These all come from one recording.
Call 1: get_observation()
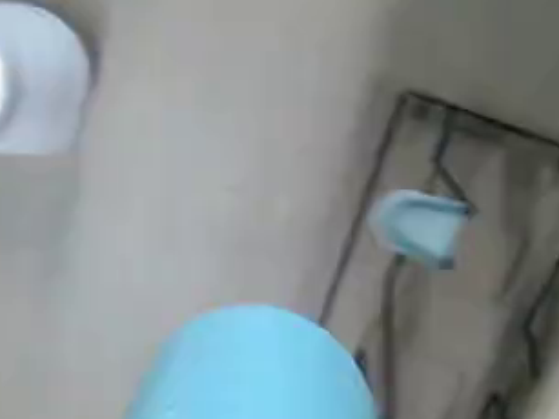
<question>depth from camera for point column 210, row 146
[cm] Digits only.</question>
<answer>37.5</answer>
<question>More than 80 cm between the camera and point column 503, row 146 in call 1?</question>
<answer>no</answer>
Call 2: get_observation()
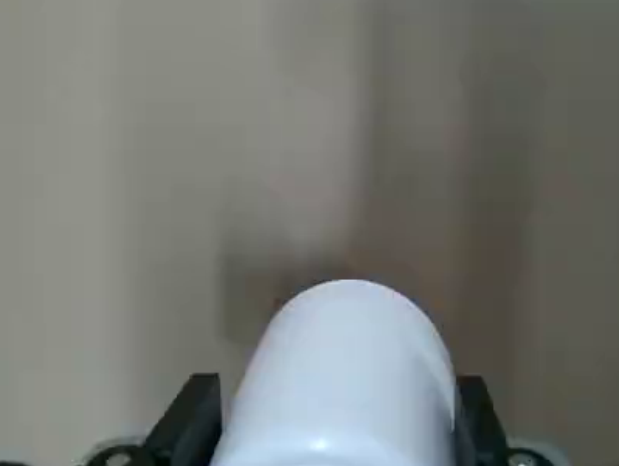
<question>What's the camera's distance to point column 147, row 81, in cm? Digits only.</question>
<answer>21.7</answer>
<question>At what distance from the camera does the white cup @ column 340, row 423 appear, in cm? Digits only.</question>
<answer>12.9</answer>
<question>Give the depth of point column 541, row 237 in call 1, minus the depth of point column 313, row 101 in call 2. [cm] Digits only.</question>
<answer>16.1</answer>
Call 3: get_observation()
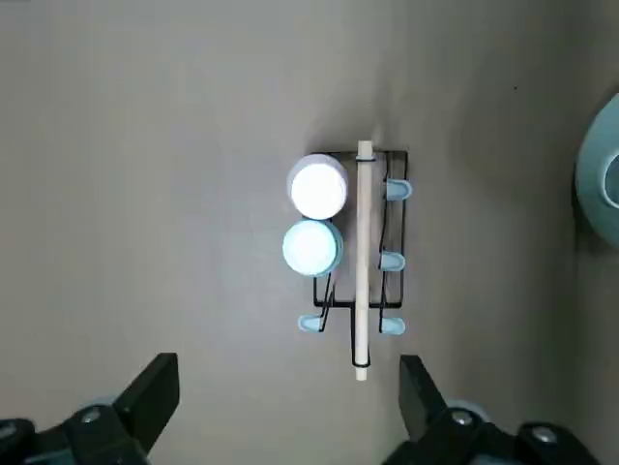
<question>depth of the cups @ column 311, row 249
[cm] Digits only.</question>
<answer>39.3</answer>
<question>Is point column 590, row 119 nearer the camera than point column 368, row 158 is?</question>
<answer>no</answer>
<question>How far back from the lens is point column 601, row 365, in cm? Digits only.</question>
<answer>56.2</answer>
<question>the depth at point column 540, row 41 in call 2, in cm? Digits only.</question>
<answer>19.5</answer>
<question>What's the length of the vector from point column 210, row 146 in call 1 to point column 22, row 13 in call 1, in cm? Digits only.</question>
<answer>10.7</answer>
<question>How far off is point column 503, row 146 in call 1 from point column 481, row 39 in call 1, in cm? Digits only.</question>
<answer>5.4</answer>
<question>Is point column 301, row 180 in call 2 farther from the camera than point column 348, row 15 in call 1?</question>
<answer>no</answer>
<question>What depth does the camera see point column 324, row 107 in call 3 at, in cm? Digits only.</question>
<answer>51.3</answer>
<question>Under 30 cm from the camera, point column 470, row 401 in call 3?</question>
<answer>no</answer>
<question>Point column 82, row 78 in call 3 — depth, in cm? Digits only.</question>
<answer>52.7</answer>
